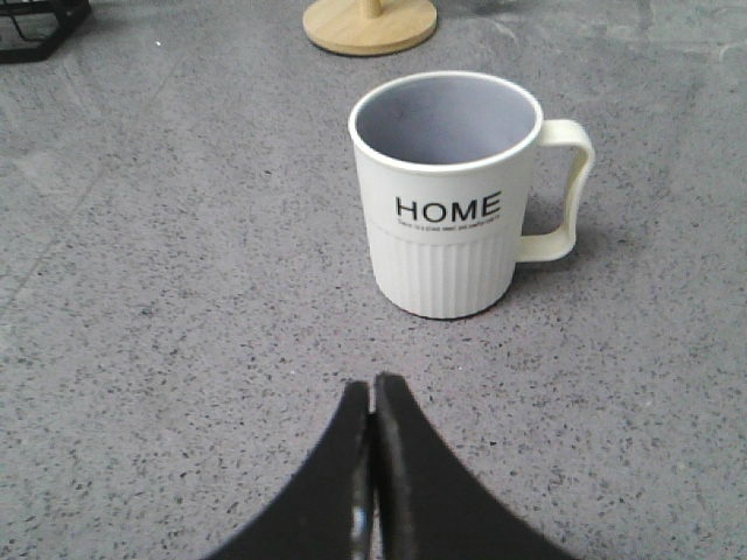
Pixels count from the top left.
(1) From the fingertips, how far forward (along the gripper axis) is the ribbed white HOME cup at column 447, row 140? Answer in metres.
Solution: around 0.209 m
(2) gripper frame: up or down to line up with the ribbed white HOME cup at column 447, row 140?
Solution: up
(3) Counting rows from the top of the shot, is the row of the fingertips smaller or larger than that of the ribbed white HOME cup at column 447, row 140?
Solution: larger
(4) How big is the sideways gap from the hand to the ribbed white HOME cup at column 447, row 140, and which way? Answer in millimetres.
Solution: 36 mm right
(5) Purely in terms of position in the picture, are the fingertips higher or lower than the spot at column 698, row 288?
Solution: lower
